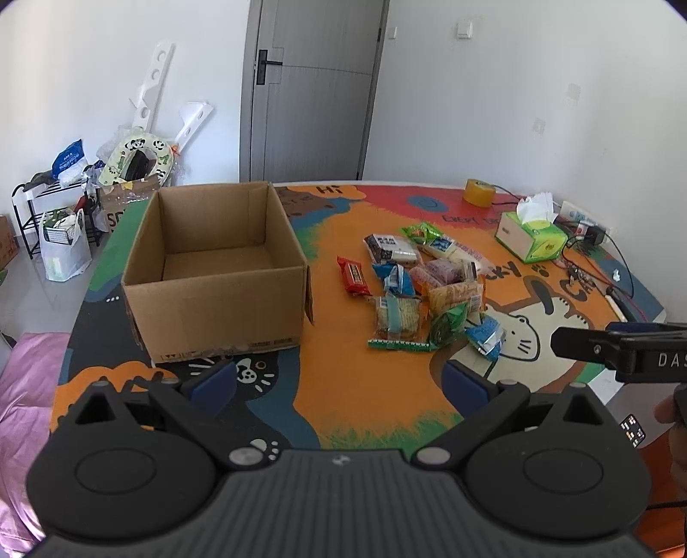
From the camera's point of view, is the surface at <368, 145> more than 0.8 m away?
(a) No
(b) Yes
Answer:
b
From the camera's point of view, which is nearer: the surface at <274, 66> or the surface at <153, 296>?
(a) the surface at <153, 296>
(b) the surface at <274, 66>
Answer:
a
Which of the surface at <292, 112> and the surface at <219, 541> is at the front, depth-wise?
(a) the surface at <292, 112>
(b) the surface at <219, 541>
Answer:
b
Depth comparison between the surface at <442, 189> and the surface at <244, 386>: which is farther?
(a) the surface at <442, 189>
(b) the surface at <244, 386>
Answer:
a
